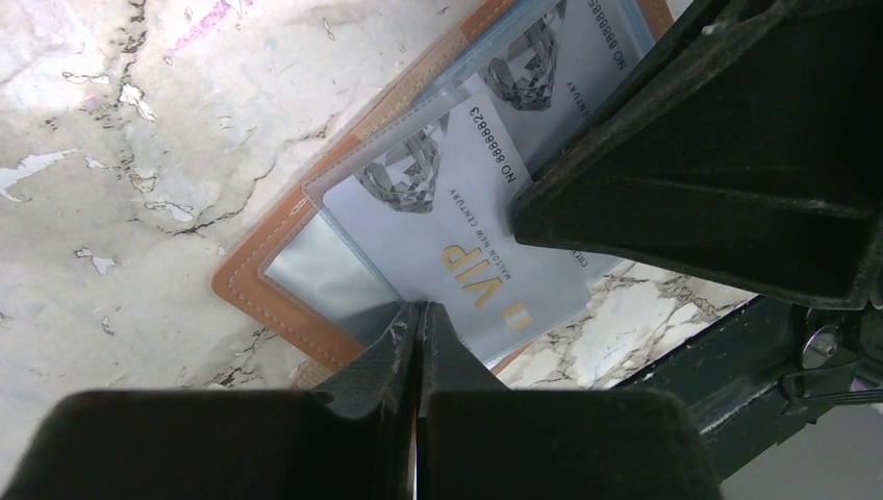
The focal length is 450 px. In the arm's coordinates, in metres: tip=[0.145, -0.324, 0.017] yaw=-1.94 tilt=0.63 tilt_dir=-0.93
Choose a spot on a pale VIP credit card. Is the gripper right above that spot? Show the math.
Pale VIP credit card: at (418, 208)
Spot straight below the gripper: (417, 303)
Gap right in the picture ≈ -0.002 m
Gap up in the picture ≈ 0.037 m
Picture right, in the arm's axes = (cos(yaw), sin(yaw)) = (cos(-1.94), sin(-1.94)) = (-0.361, -0.933)
Picture up, in the arm's axes = (-sin(yaw), cos(yaw)) = (0.933, -0.361)
Move = gap right × picture right + gap up × picture up = -0.002 × (-0.361, -0.933) + 0.037 × (0.933, -0.361) = (0.035, -0.011) m
Goal = tip + move = (0.145, -0.324) + (0.035, -0.011) = (0.180, -0.335) m
Length of the move = √(0.035² + (-0.011)²) = 0.037 m
Lined up (within 0.02 m)? 0.037 ≥ 0.02, so no
